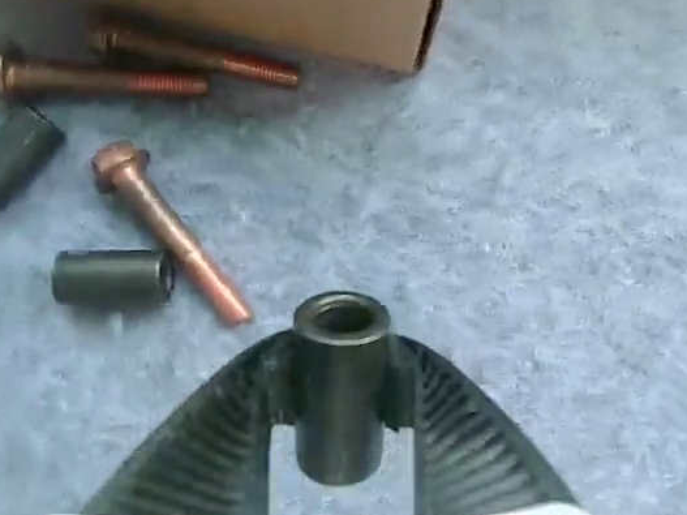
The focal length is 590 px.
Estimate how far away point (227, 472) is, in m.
0.087
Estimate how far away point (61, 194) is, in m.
0.208
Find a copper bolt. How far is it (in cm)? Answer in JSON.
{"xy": [119, 164], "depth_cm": 19.4}
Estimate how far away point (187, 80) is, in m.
0.210
